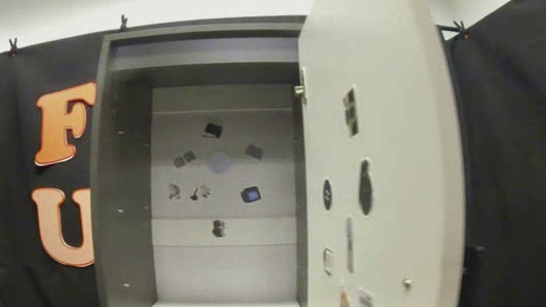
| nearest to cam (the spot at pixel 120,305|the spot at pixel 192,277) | spot at pixel 120,305 |
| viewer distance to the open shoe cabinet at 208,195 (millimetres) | 767 |
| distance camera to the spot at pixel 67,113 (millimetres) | 954 |
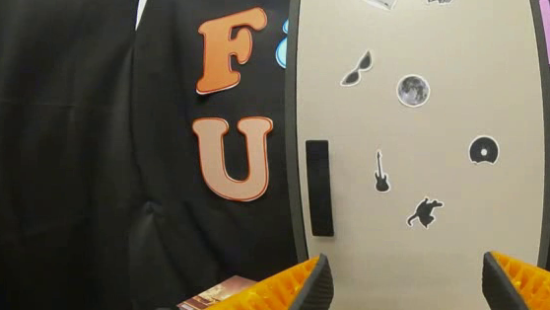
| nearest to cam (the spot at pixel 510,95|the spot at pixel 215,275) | spot at pixel 510,95 |
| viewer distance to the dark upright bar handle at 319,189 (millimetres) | 420 |
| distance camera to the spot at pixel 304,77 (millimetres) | 430 |
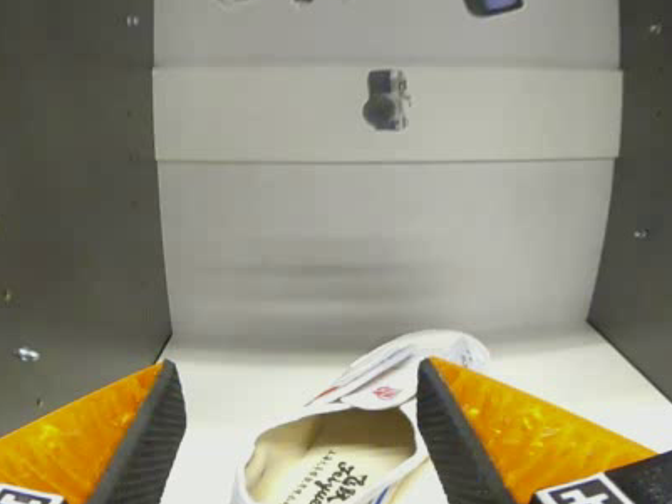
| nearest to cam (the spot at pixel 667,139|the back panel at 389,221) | spot at pixel 667,139 |
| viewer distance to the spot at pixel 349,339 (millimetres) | 425 |
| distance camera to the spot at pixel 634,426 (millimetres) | 292 |
